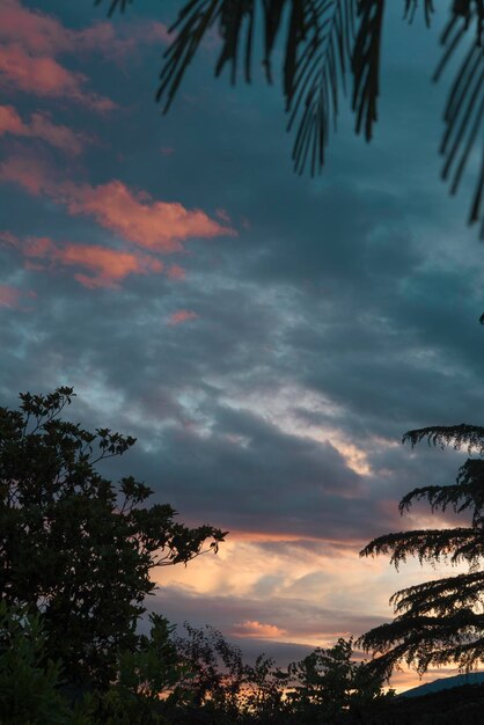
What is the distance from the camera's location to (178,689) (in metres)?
6.54

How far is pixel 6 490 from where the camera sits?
12367 mm

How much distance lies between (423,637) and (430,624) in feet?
1.30

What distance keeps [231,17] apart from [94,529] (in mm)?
9842

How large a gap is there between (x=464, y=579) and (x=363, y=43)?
17.0 metres

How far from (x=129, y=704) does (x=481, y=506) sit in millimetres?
12885

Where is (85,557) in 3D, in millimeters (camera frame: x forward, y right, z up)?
(11711, -2271, -2824)

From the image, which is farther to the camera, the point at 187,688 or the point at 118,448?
the point at 118,448

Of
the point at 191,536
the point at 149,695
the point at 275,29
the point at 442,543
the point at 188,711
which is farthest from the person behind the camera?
the point at 442,543

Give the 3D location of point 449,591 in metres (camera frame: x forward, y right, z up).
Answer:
(18.38, 4.72, -5.19)

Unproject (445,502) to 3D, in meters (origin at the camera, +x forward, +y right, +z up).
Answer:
(18.08, 4.54, -3.12)

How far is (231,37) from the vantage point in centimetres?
300

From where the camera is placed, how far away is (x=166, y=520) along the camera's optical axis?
12828 millimetres

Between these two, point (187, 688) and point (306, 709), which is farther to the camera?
point (306, 709)

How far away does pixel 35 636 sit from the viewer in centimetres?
562

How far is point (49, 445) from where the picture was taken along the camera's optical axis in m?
13.5

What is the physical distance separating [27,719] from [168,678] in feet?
5.38

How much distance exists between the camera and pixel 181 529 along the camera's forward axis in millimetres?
12938

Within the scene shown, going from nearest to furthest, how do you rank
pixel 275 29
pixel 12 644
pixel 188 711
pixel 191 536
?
pixel 275 29 → pixel 12 644 → pixel 191 536 → pixel 188 711

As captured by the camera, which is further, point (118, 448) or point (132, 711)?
point (118, 448)

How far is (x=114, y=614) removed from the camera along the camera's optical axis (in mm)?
11664

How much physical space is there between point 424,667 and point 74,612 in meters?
8.89

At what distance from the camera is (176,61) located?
3.10m
